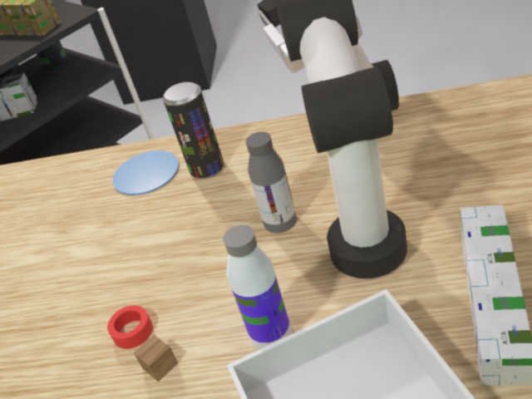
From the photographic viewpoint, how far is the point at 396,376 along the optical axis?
615 millimetres

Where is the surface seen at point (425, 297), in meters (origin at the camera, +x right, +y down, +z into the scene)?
(0.169, 0.104, 0.683)

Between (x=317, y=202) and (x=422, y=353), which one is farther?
(x=317, y=202)

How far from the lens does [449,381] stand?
1.838ft

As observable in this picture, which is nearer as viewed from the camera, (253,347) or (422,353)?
(422,353)

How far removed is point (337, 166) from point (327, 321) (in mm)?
153

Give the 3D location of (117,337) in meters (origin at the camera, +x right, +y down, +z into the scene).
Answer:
(-0.163, 0.152, 0.707)

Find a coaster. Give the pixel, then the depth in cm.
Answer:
(145, 173), 96.5 cm

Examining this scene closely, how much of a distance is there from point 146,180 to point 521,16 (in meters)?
2.099

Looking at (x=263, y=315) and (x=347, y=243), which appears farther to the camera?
(x=347, y=243)

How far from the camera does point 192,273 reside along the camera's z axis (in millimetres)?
787

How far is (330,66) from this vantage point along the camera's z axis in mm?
624

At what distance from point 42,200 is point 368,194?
21.35 inches

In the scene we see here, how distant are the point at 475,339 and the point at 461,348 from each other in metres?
0.017

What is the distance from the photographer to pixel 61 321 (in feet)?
2.531

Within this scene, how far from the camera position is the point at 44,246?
0.889m

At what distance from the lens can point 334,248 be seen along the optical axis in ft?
2.358

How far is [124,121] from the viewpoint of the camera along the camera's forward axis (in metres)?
1.643
